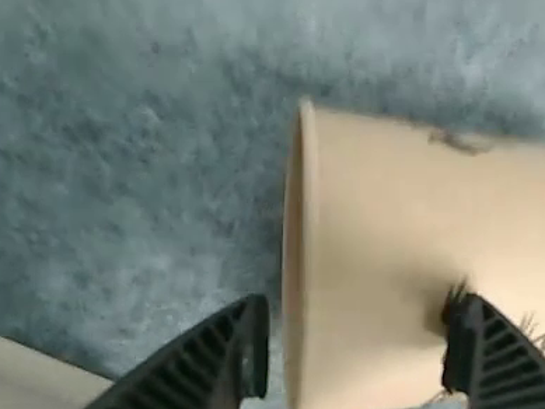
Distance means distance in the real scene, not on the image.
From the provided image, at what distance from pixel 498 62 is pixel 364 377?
122mm

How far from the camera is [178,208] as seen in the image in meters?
0.202

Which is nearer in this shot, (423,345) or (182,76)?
(423,345)

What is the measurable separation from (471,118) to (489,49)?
2.5cm

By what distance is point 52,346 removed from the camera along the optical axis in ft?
0.647

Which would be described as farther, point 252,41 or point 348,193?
point 252,41

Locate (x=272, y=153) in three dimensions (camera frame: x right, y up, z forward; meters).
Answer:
(0.000, 0.017, 0.204)

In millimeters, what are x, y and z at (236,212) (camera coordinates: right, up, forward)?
(-12, -2, 201)

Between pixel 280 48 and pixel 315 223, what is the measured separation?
0.312ft

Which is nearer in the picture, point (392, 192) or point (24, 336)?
point (392, 192)

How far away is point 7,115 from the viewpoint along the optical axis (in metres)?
0.208

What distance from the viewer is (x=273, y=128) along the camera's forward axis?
0.673 ft

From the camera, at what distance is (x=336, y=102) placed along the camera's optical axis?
0.676 feet

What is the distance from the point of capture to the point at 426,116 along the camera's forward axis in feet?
0.670

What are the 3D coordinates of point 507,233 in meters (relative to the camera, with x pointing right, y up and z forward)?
(0.054, -0.007, 0.141)

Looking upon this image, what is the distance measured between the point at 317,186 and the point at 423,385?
53mm

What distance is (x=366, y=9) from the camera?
0.211 meters

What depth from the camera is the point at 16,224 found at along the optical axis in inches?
7.99

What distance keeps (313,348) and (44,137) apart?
0.121m

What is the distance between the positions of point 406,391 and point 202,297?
0.252 feet

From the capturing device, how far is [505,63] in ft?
0.677
